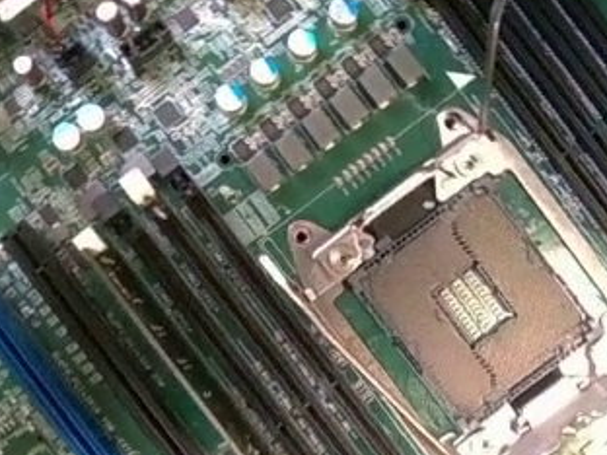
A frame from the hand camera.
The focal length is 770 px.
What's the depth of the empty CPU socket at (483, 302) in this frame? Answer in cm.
22.9 cm
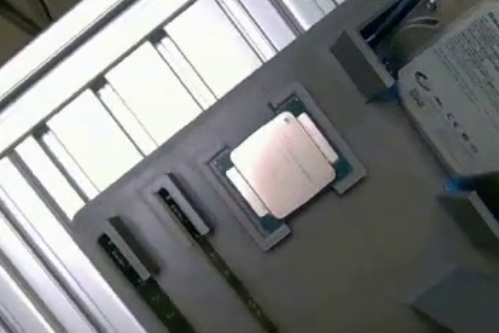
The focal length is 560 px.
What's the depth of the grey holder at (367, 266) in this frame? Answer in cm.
29.0 cm
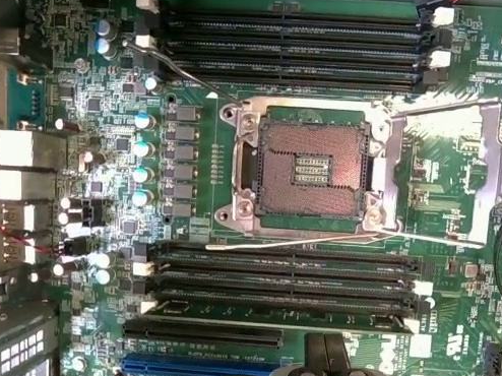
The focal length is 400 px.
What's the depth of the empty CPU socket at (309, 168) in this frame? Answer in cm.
21.6 cm
